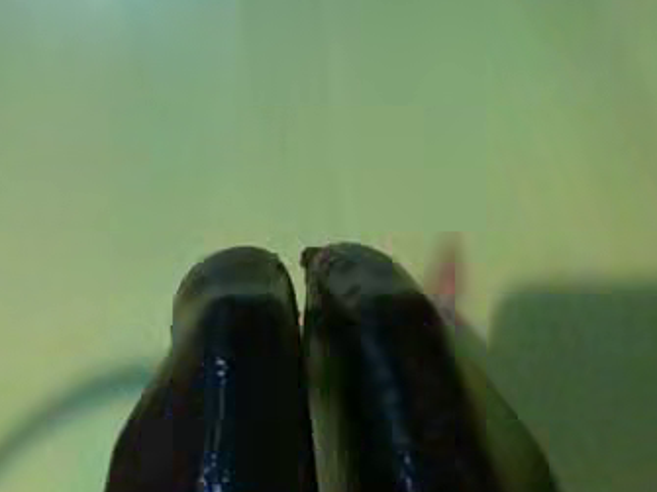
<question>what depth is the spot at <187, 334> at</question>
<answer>76 millimeters</answer>
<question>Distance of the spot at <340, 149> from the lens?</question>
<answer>171 millimeters</answer>
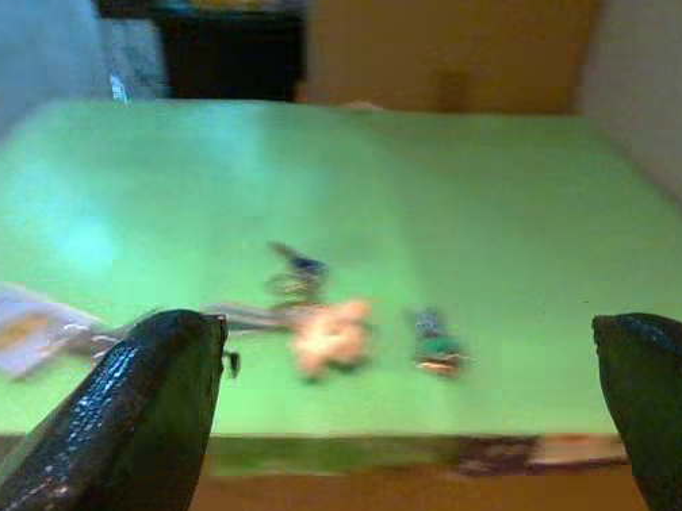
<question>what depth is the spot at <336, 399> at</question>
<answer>275 millimeters</answer>
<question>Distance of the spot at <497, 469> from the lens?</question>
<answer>291 millimeters</answer>
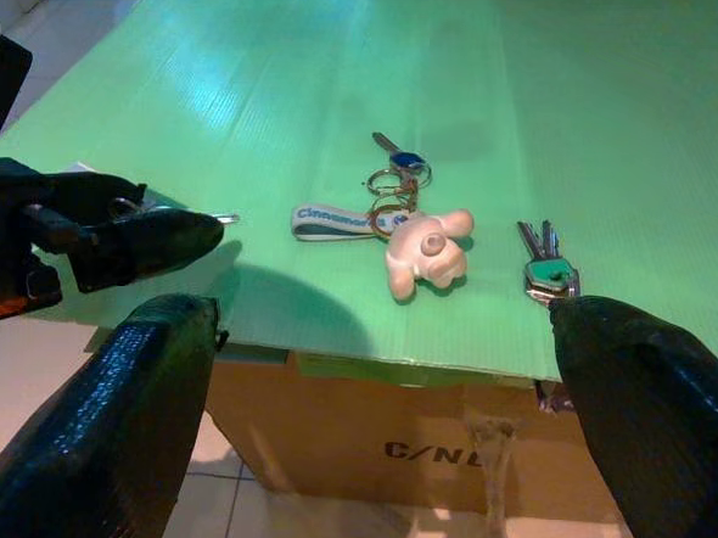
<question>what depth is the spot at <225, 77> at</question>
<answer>384 millimeters</answer>
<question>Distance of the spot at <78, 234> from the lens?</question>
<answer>179 millimeters</answer>
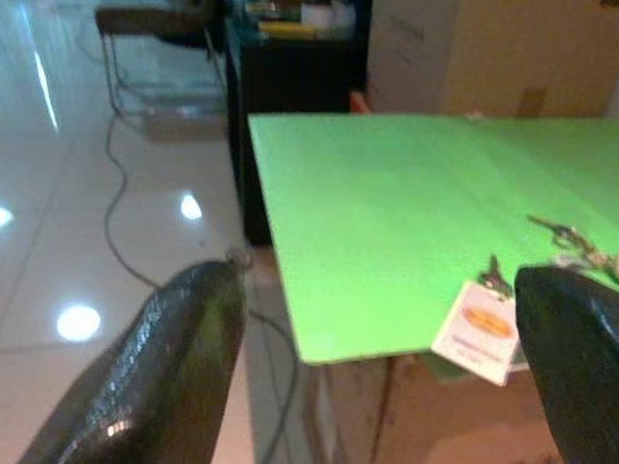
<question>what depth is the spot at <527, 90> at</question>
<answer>767 millimeters</answer>
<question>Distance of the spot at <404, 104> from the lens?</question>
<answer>866 millimeters</answer>
